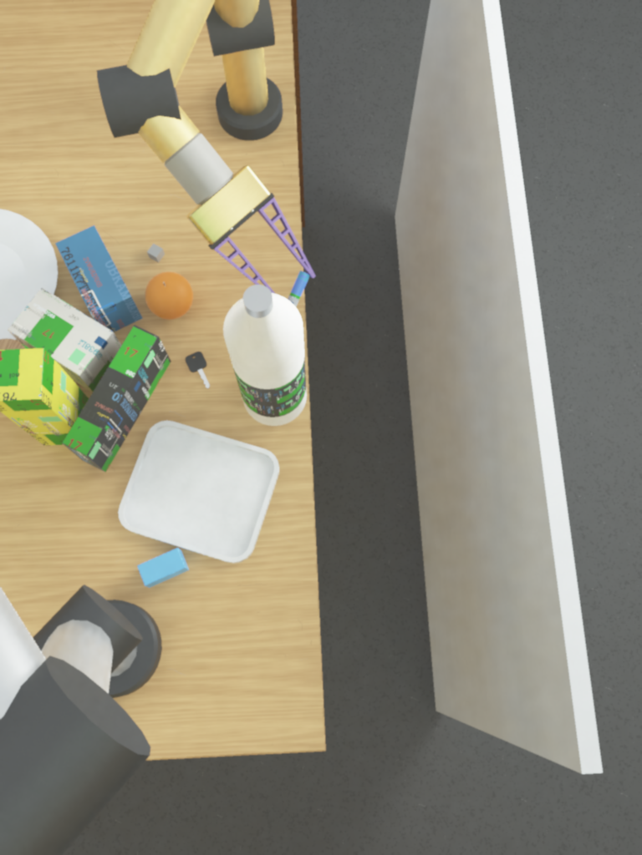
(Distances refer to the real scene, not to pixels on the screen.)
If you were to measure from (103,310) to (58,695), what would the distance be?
69.4 cm

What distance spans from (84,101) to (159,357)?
0.471m

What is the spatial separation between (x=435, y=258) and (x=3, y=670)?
117.5 centimetres

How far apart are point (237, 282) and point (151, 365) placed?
0.191 metres

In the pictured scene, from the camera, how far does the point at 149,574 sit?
40.07 inches

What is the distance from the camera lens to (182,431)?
3.603 ft

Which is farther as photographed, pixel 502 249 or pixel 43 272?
pixel 43 272

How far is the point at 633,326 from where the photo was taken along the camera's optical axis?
2.015m

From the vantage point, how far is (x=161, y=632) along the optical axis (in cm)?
102.7

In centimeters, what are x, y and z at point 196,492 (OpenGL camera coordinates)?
(-16.5, -8.6, -107.5)

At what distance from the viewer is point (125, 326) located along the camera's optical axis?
1.142 m

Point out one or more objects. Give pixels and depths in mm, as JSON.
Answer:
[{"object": "bottle", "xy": [267, 355], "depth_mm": 870}]

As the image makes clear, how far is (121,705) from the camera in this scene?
3.290 feet

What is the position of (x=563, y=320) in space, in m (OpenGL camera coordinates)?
(0.607, 0.269, -2.019)

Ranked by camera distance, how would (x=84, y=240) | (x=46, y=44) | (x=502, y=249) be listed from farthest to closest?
(x=46, y=44) → (x=84, y=240) → (x=502, y=249)

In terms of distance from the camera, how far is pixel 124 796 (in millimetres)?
1714

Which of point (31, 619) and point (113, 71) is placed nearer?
point (113, 71)

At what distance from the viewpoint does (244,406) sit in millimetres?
1111
